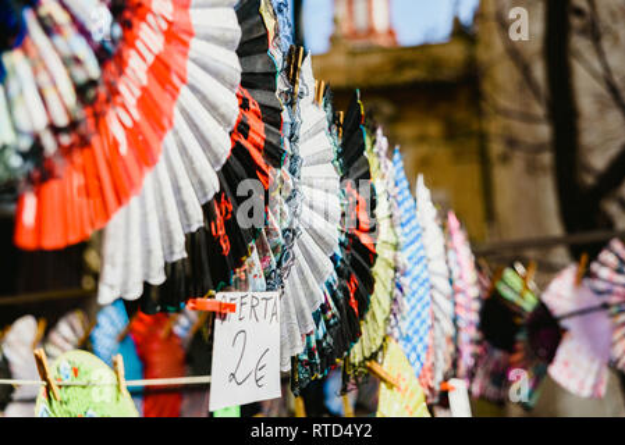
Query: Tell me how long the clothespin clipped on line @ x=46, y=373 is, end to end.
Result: Roughly 0.07 meters at its longest.
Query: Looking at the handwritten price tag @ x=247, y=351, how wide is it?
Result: About 0.08 meters.
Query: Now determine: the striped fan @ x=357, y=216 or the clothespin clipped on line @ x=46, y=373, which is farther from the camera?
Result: The striped fan is the farther one.
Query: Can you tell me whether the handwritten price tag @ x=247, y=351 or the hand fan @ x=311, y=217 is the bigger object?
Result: the hand fan
